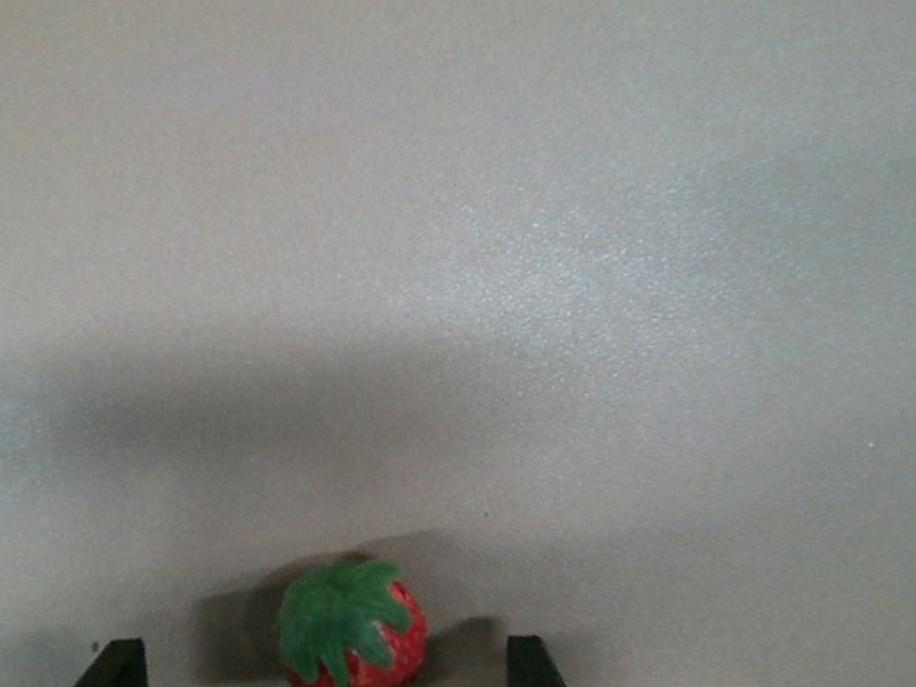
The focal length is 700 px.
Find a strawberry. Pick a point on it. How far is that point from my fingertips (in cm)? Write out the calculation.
Where the fingertips would meet: at (327, 655), depth ≈ 16.4 cm
Strawberry: at (355, 628), depth ≈ 14.2 cm
Forward = object depth - fingertip depth = 14.2 - 16.4 = -2.2 cm
Right of the fingertips ≈ 0.7 cm
Down from the fingertips ≈ -1.3 cm
Straight-line distance = √(forward² + right² + down²) = √((-2.2)² + 0.7² + (-1.3)²) = 2.6 cm
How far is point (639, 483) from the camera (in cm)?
15.8
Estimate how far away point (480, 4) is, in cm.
15.2
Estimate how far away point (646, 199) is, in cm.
15.4
